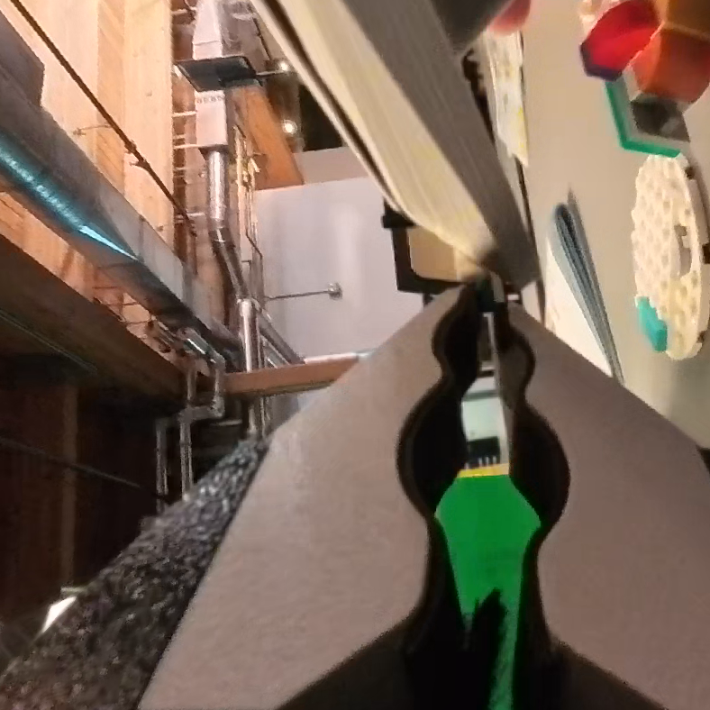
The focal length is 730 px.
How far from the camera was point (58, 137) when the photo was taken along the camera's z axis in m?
3.839

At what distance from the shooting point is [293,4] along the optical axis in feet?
0.368

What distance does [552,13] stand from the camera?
360 mm

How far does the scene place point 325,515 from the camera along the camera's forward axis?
0.086m
